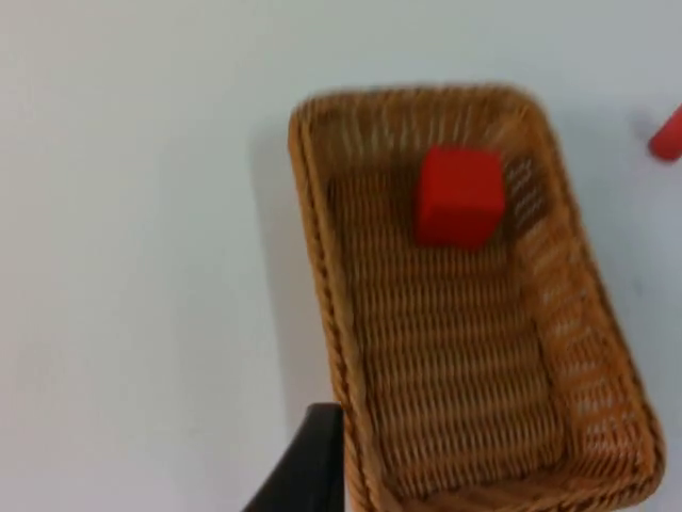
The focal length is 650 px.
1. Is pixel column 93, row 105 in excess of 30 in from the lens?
No.
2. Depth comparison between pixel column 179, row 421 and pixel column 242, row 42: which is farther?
Pixel column 242, row 42.
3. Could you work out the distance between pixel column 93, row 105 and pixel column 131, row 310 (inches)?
Roughly 6.8 in.
